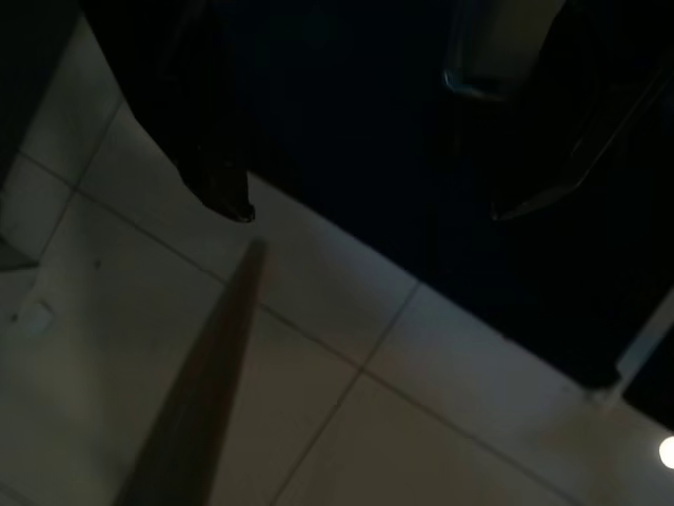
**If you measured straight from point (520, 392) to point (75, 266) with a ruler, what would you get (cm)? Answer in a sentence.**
The distance of point (520, 392) from point (75, 266) is about 79 centimeters.

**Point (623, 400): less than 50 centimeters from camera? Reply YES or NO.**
NO.

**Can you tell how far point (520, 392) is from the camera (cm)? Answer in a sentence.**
Looking through the camera, point (520, 392) is about 68 centimeters away.

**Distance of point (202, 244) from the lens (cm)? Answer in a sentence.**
The distance between the lens and point (202, 244) is 69 centimeters.

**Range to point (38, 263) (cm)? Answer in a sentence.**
In camera coordinates, point (38, 263) has a depth of 74 centimeters.

